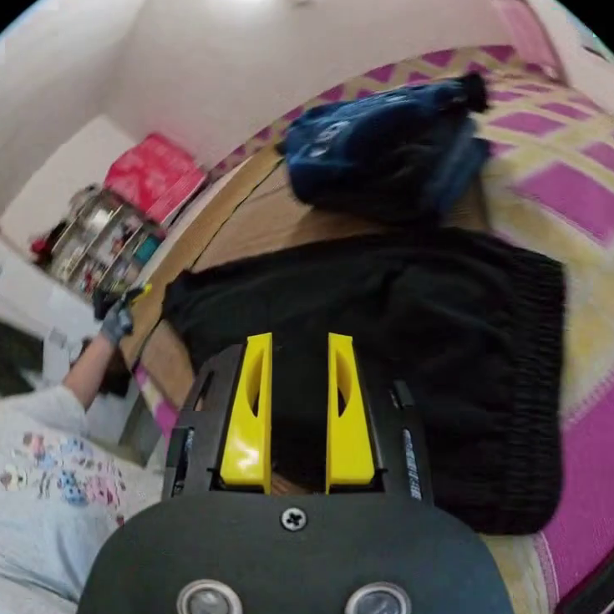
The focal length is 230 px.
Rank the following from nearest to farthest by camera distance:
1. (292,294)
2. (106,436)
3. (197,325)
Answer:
1. (292,294)
2. (197,325)
3. (106,436)

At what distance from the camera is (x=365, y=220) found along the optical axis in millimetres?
394

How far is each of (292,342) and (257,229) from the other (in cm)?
46.0

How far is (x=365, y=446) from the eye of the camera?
0.06 metres

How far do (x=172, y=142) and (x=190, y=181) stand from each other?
2.107ft

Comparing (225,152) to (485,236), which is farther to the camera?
(225,152)

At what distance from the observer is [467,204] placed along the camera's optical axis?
291 mm

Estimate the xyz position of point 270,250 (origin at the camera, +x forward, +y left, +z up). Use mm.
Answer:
(522, 81, 128)

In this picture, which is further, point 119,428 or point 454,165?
point 119,428

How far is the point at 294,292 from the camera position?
1.190 feet

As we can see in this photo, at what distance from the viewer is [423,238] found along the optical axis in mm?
282

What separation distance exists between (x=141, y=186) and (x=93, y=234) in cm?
80.0

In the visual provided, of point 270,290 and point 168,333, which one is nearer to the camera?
point 270,290

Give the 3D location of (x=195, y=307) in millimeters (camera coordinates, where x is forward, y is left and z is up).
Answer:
(560, 283, 3)

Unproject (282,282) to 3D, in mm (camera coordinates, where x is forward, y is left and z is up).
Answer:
(394, 40, 41)

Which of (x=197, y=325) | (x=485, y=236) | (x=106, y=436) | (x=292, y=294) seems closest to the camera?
(x=485, y=236)

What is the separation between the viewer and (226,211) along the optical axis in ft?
3.44

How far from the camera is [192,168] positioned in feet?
8.00

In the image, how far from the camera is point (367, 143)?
0.927ft

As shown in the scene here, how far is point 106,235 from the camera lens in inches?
83.71

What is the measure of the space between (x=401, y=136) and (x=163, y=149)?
3210 mm

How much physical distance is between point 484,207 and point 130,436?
3208 millimetres

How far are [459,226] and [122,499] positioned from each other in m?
0.68
